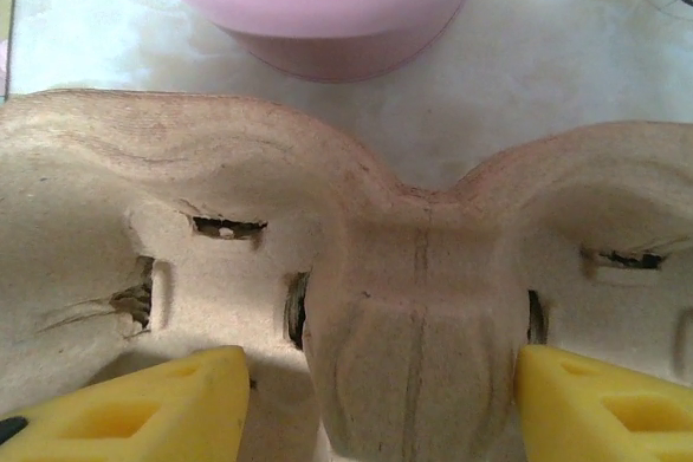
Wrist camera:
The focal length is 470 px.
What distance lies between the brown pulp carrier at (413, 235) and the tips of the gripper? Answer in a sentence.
The distance separating the brown pulp carrier at (413, 235) from the fingertips is 2.8 centimetres.
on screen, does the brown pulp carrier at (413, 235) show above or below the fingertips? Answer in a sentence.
In the photo, the brown pulp carrier at (413, 235) is above the fingertips.
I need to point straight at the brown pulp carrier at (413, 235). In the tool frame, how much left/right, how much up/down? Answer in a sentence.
In the tool frame, pointing the fingers straight at the brown pulp carrier at (413, 235) calls for a shift of 0.6 centimetres right and 2.6 centimetres up.
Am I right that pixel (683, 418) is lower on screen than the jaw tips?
Yes.
